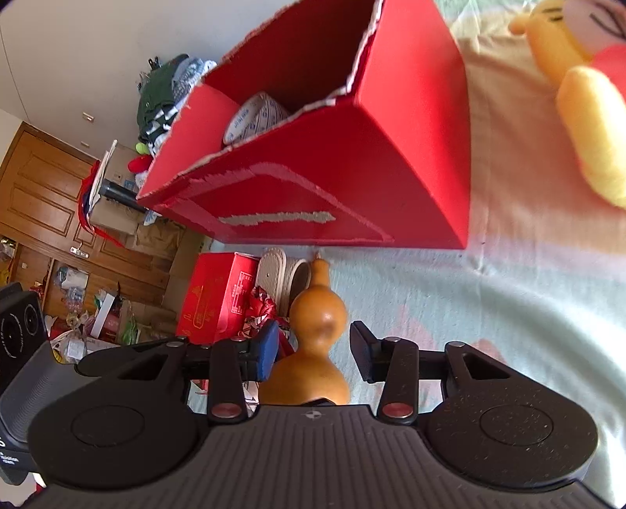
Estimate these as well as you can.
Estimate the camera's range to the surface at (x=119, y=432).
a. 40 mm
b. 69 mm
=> a. 40 mm
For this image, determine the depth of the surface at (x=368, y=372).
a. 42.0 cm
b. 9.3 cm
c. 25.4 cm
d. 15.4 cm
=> b. 9.3 cm
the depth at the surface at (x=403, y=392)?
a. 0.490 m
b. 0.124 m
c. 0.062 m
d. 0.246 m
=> c. 0.062 m
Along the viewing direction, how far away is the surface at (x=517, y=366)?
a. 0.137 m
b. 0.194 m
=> a. 0.137 m
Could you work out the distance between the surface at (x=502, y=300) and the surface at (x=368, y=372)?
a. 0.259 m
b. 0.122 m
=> b. 0.122 m
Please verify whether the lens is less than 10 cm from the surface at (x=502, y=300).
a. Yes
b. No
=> b. No
